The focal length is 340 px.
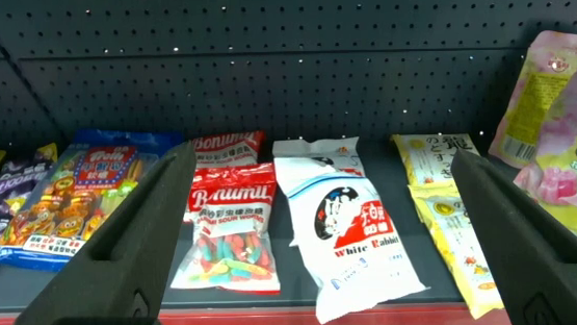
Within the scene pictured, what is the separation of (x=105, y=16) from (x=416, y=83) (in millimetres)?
445

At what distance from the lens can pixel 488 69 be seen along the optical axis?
50.0 centimetres

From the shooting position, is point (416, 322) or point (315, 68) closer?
point (416, 322)

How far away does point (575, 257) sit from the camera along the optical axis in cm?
7.9

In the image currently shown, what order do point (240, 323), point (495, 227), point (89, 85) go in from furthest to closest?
point (89, 85) → point (240, 323) → point (495, 227)

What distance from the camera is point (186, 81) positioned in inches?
20.39

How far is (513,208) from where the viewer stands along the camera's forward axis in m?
0.09

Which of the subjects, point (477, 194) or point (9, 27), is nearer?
point (477, 194)

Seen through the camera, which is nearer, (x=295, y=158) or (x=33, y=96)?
(x=295, y=158)

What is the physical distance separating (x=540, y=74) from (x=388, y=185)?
262 millimetres

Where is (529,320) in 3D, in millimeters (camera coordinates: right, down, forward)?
(60, 39, 81)

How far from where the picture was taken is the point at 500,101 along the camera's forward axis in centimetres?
53.9

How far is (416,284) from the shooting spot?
0.40 meters

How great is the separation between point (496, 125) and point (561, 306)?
594mm

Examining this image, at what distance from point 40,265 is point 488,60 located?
0.66 metres

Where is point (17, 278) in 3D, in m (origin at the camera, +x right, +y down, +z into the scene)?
(-0.335, 0.143, 0.422)

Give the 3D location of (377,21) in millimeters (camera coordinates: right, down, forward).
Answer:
(120, -188, 455)

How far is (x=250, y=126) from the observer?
576 mm

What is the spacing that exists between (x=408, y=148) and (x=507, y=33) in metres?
0.21

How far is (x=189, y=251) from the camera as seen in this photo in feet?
1.40

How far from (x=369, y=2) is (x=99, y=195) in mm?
442

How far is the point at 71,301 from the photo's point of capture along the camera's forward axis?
0.222 feet

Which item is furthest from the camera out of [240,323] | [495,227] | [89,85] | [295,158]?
[89,85]
